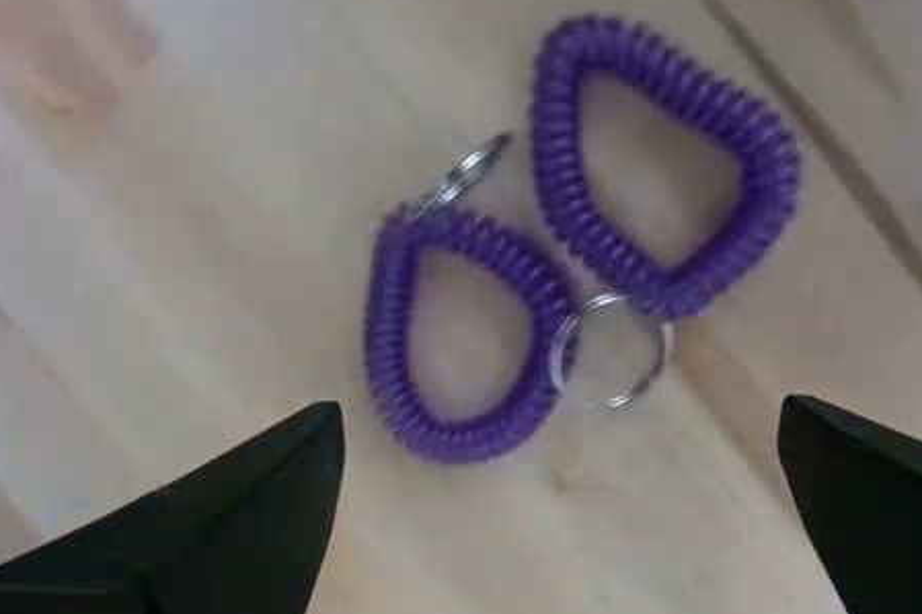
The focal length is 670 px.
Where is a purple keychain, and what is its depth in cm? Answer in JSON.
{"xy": [592, 44], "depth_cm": 11.8}
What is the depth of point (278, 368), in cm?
15.7
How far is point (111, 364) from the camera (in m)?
0.171
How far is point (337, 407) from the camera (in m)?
0.105
